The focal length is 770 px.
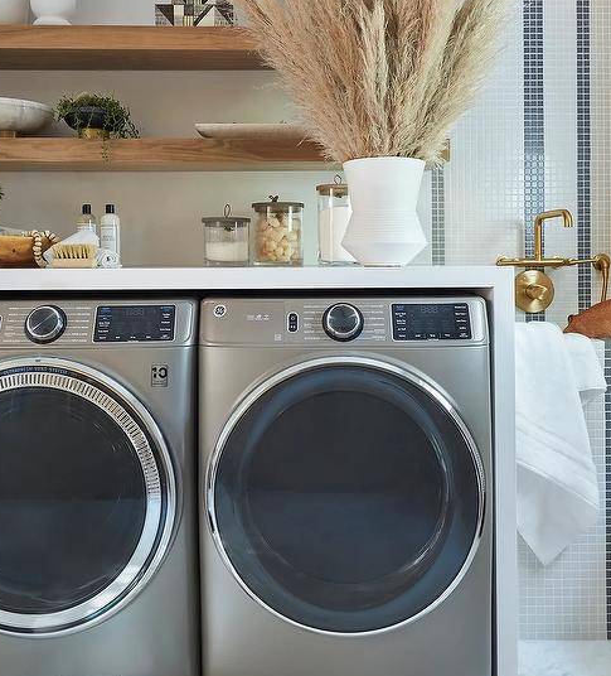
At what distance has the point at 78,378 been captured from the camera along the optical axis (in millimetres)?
1626

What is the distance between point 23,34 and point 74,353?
3.86 feet

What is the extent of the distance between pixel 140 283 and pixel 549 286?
57.7 inches

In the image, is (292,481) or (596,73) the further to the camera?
(596,73)

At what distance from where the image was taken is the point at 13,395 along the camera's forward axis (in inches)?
64.8

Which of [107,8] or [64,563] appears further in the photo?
[107,8]

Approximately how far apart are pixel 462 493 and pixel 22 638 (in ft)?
3.21

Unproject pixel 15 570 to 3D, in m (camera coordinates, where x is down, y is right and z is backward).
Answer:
(0.49, -0.61, -1.68)

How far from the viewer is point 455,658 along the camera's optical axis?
65.1 inches

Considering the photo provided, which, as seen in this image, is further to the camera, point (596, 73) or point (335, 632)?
point (596, 73)

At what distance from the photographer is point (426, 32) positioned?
1611mm

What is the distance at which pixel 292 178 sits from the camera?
2.59 metres

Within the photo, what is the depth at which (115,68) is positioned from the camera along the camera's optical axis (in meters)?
2.55

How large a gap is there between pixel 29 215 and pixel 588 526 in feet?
6.49

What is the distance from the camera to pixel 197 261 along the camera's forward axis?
8.57ft

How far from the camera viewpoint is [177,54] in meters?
2.33

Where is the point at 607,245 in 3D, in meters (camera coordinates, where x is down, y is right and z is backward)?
(-0.32, 1.04, -2.57)

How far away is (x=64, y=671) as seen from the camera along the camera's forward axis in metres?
1.70

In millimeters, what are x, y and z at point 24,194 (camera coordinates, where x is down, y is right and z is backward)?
(-482, -943, -2603)

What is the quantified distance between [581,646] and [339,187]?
1356 mm

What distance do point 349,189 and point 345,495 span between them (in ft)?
2.25
